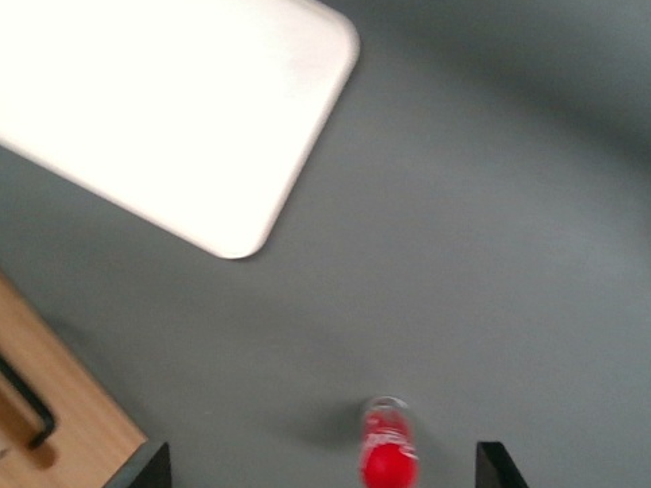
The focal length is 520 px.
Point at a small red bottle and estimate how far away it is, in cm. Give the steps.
Pixel: (390, 463)
Opposite edges: (360, 467), (417, 467)
Size in pixels = 417 - 360 = 57 px
True size ≈ 5.1 cm
Distance from the camera = focal length * true size / size in pixels = 520 * 5.1 / 57 = 46.5 cm
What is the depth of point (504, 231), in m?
0.548
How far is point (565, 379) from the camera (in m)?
0.576
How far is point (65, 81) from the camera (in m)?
0.530
